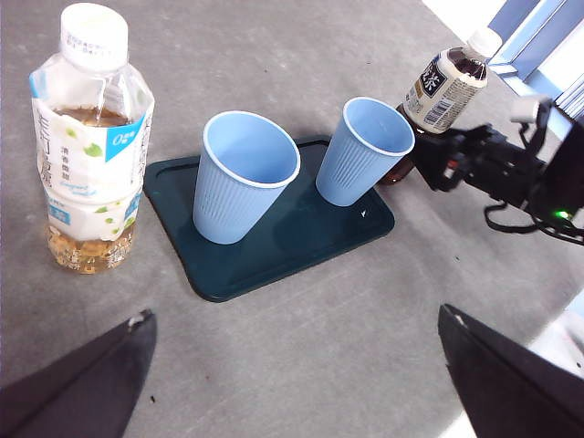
Q: Suppose you list the objects from nearest to farthest relative to the camera. Is the bottle at pixel (92, 99) listed later than the blue cup at pixel (374, 136)?
(A) no (B) yes
A: (A)
Q: If someone wrongly assumed the bottle at pixel (92, 99) and the blue cup at pixel (374, 136) were equally far from the camera, would they underestimate or overestimate how big the blue cup at pixel (374, 136) is compared with the bottle at pixel (92, 99)?
(A) overestimate (B) underestimate
A: (B)
Q: Suppose a straight sweep across the picture passes the bottle at pixel (92, 99) and then the blue cup at pixel (374, 136). Does it end on the right or left side?
(A) left (B) right
A: (B)
Q: If crop_x is updated from the blue cup at pixel (374, 136)'s center x to the bottle at pixel (92, 99)'s center x, does the crop move toward the right or left?
(A) right (B) left
A: (B)
